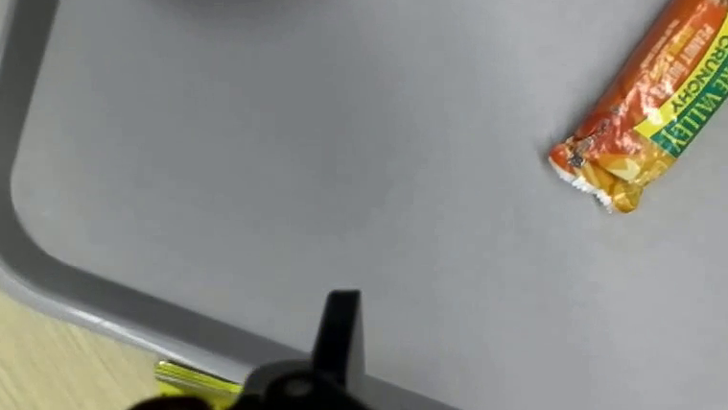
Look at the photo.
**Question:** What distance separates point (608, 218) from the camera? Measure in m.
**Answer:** 0.326m, roughly.

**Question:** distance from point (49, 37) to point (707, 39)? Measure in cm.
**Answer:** That's roughly 28.2cm.

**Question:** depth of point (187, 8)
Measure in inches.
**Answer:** Around 12.5in.

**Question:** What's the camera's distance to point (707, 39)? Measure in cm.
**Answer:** Close to 28.1cm.

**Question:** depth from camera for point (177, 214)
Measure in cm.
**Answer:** Somewhere near 33.8cm.

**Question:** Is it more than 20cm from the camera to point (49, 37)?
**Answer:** yep

